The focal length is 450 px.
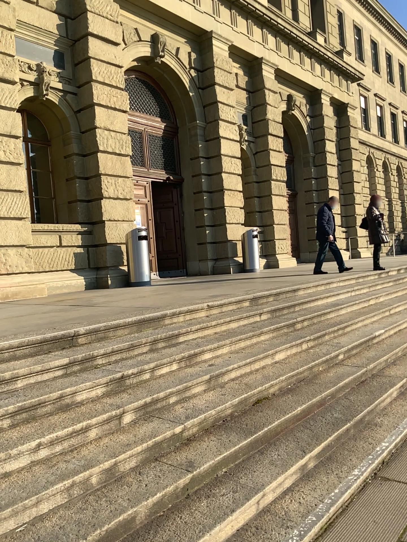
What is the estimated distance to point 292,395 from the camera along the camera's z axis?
376cm

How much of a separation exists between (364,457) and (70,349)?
2349 mm

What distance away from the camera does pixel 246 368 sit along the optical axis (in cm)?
411

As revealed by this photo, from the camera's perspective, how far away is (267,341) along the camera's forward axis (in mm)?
4848

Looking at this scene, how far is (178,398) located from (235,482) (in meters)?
0.86

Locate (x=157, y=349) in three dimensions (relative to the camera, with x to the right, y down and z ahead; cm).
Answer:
(-41, 76, 408)

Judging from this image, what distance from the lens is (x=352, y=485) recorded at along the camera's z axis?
287cm

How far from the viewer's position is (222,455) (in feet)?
9.33

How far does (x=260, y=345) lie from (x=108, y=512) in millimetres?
2712

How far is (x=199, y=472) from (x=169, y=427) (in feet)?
1.35

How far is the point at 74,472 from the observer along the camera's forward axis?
8.08ft

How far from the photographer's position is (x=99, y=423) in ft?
9.46

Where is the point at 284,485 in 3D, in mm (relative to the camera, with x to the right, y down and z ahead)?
(510, 1378, 2818)

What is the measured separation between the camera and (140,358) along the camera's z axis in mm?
3822

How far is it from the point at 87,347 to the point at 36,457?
52.0 inches

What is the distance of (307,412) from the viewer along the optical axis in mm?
3596

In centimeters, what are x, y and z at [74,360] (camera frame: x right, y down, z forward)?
(-99, 73, 347)
